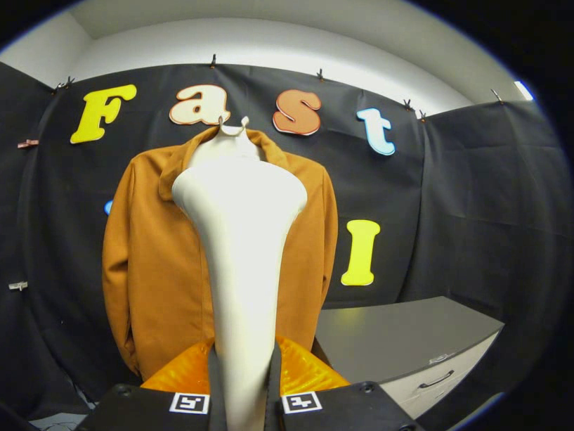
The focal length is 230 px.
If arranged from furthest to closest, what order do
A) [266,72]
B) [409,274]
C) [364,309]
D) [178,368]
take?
[409,274] → [266,72] → [364,309] → [178,368]

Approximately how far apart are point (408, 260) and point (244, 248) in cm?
112.3

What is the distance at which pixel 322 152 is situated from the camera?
895mm

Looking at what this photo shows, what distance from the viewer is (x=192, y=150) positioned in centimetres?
36.2

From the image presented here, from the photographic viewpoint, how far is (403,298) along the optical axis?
1.00 m

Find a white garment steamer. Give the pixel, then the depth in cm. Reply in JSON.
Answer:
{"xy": [242, 243], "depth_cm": 10.8}

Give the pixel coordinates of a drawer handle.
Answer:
(438, 381)

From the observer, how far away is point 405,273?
39.74 inches

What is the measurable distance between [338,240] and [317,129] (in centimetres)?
52.3

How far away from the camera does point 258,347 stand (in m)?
0.10

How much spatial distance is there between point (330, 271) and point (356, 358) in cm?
19.1

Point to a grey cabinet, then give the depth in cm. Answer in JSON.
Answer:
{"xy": [410, 335], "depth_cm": 38.1}

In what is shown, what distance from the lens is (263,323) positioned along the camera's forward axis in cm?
10.2

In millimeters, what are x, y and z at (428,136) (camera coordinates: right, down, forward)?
(822, -532, 1050)

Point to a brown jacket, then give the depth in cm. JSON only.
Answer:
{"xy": [154, 257], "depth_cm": 32.9}

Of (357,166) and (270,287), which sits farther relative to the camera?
(357,166)

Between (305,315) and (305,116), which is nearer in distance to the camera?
(305,315)

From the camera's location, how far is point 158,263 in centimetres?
33.0

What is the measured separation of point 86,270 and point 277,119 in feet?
3.25

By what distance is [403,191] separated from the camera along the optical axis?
1.00m

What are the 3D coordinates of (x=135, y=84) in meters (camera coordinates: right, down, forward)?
(-0.596, -0.687, 0.669)
